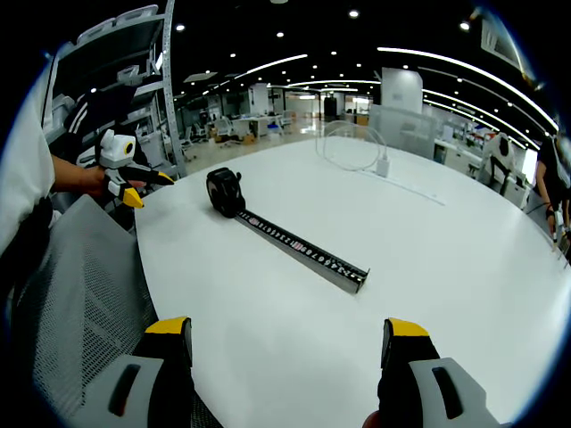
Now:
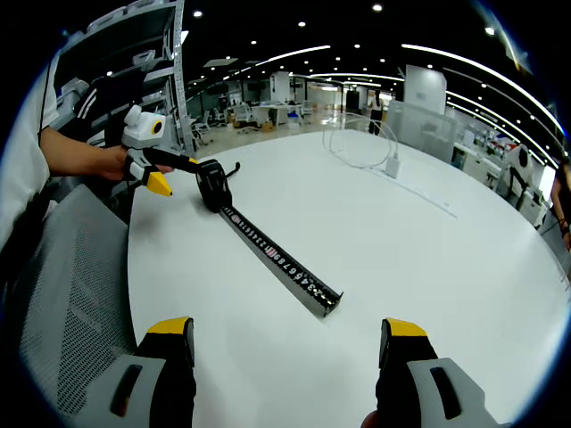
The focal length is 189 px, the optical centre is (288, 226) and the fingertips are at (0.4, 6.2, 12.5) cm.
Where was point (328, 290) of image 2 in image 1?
[355, 269]
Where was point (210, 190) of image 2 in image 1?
[224, 196]
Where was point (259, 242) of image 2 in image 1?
[283, 239]
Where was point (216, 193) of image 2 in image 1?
[229, 199]
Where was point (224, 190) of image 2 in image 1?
[237, 196]
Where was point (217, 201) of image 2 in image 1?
[232, 206]
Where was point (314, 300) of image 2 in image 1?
[345, 279]
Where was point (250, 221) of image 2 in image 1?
[269, 221]
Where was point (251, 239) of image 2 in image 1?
[274, 237]
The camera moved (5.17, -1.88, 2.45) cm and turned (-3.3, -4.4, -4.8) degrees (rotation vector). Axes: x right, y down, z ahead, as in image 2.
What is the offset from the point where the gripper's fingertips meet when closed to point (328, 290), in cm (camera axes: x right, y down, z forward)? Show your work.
Match in image 1: (355, 269)
Lens distortion: too large to triangulate
Depth by eye ≈ 18.4 cm
Right of the camera ≈ 4.1 cm
Down from the camera ≈ 6.6 cm
Offset = (right, down, depth) − fingertips = (4.1, 6.6, 18.4) − (0.4, 6.2, 12.5) = (3.7, 0.4, 5.9) cm
If I closed now, would that point be between the fingertips? no
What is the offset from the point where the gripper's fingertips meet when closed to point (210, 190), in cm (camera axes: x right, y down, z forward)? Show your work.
Match in image 1: (224, 196)
Lens distortion: too large to triangulate
Depth by eye ≈ 30.9 cm
Right of the camera ≈ -13.8 cm
Down from the camera ≈ -6.4 cm
Offset = (right, down, depth) − fingertips = (-13.8, -6.4, 30.9) − (0.4, 6.2, 12.5) = (-14.2, -12.6, 18.4) cm
If I closed now, would that point be between the fingertips? no
